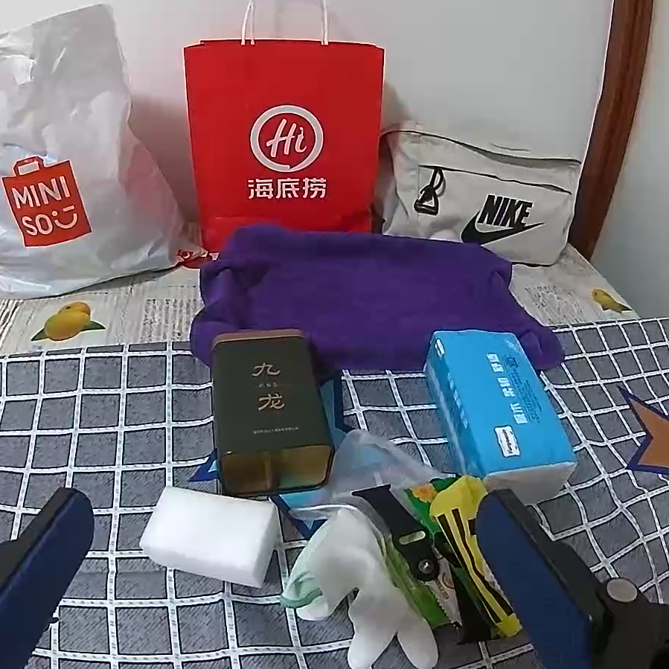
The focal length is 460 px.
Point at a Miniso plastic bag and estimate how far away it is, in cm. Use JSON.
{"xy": [56, 166], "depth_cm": 39.0}
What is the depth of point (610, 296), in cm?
58.1
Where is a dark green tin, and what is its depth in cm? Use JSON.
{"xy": [271, 411], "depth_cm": 32.4}
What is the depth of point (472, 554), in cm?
24.1
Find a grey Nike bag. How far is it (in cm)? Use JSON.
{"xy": [486, 196], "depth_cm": 55.3}
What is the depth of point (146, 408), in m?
0.394
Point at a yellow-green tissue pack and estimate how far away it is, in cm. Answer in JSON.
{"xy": [461, 511], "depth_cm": 25.8}
